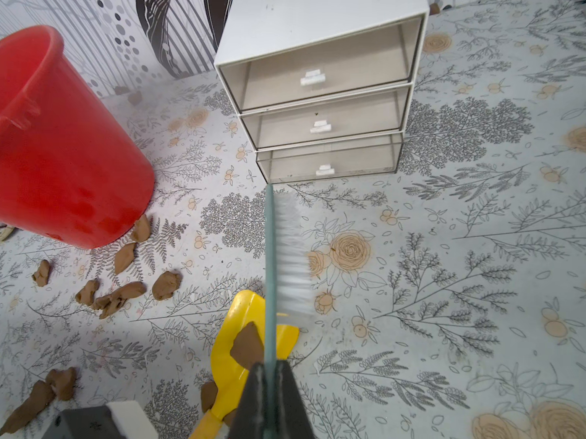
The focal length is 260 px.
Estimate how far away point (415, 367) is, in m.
0.209
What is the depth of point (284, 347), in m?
0.230
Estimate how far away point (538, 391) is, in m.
0.184
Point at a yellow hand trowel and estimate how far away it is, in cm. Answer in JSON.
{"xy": [246, 310], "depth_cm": 24.7}
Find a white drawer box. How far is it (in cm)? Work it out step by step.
Location: (361, 156)
Edge pixels: (261, 170), (400, 152)
Size in pixels = sqrt((400 - 261)^2 + (170 - 152)^2) = 140 px
Physical size: about 15.0 cm
Distance = focal length * physical size / size in pixels = 260 * 15.0 / 140 = 27.9 cm
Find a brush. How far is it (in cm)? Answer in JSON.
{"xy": [289, 294], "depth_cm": 11.0}
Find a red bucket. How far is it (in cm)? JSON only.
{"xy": [50, 170], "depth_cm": 25.4}
